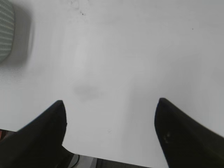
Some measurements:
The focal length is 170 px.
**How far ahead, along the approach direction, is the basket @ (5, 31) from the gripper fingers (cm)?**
24.3

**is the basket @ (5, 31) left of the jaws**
Yes

